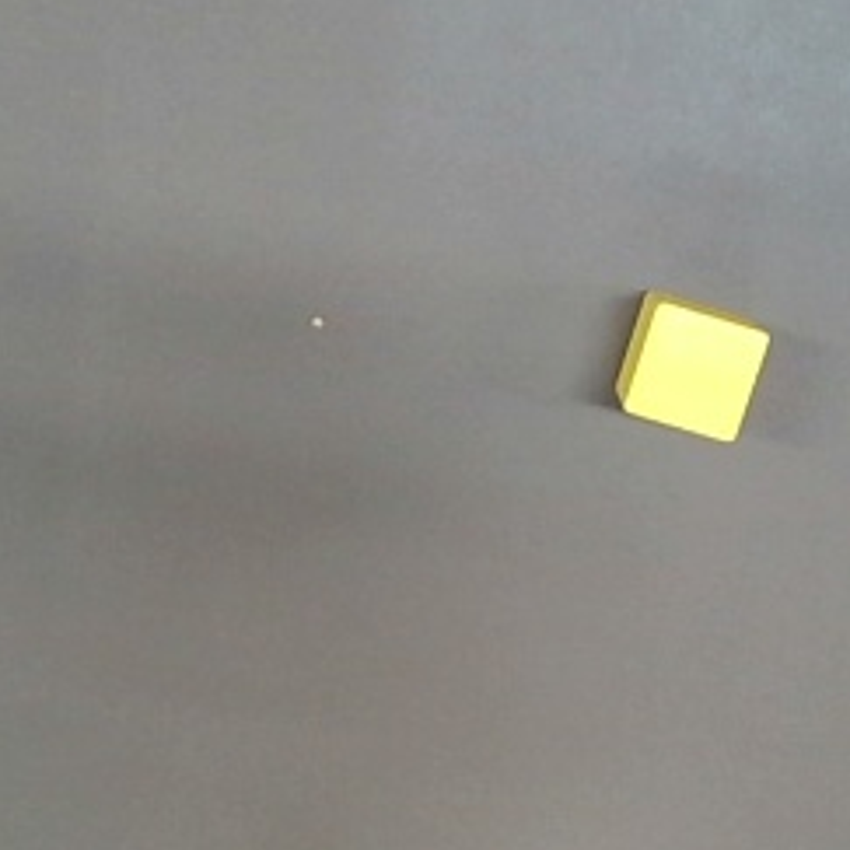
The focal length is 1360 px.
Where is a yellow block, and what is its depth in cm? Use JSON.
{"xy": [694, 358], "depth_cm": 56.6}
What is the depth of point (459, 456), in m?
0.629
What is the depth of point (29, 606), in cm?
64.9
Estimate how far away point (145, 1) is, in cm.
58.7
